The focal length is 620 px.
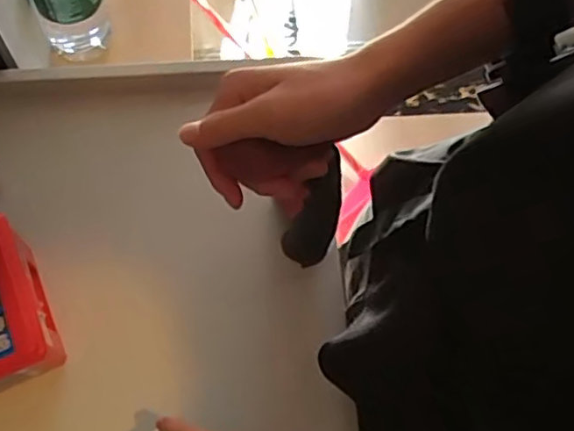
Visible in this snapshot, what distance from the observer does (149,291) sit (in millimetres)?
810

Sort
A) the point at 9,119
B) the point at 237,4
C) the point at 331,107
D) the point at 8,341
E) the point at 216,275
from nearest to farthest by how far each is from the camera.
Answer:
1. the point at 331,107
2. the point at 8,341
3. the point at 9,119
4. the point at 216,275
5. the point at 237,4

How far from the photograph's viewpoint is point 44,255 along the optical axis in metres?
0.753

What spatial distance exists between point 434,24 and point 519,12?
0.060m

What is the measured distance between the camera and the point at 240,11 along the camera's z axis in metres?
1.646

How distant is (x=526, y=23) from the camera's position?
41.7cm

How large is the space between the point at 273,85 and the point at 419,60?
9.4 cm

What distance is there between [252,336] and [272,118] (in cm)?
51.4

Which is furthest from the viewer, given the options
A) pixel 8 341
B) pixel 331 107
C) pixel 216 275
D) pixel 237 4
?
pixel 237 4

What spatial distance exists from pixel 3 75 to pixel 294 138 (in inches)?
15.86

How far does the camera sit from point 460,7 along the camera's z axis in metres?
0.398

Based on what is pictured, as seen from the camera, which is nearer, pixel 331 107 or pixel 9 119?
pixel 331 107

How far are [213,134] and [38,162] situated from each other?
1.326 feet

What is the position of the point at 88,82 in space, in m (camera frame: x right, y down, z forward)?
(-0.216, -0.144, 0.643)

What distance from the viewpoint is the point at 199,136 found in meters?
0.381

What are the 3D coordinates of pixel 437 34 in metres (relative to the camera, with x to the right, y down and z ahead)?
(0.092, -0.114, 0.399)

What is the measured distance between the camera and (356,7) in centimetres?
194.5

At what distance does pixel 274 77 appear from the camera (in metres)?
0.386

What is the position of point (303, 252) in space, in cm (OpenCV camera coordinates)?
(1.3, 3.4, 60.4)

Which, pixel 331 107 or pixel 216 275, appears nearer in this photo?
pixel 331 107

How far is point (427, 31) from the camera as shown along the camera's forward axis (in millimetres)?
396

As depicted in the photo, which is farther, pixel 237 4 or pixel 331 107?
pixel 237 4

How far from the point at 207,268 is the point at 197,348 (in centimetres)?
10.9
